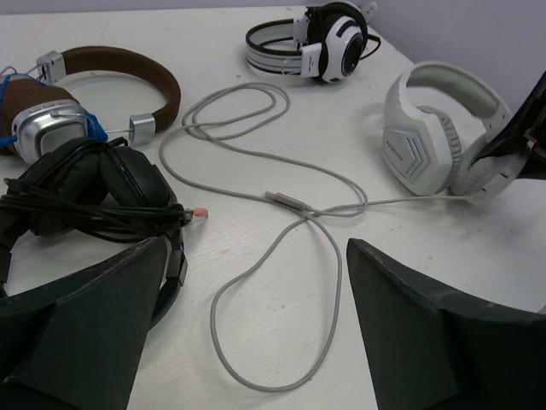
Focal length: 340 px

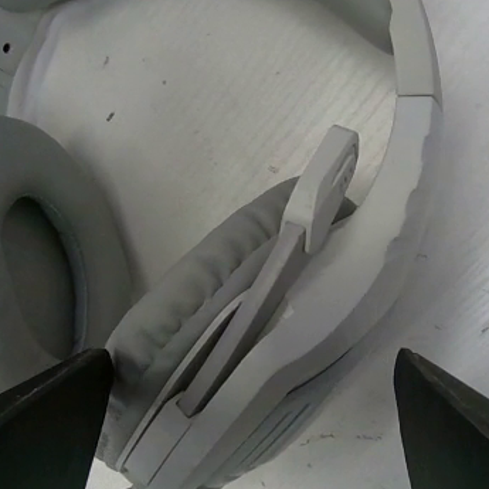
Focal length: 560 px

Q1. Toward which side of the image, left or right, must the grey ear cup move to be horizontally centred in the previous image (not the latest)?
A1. left

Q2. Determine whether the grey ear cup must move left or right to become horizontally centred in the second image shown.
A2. right

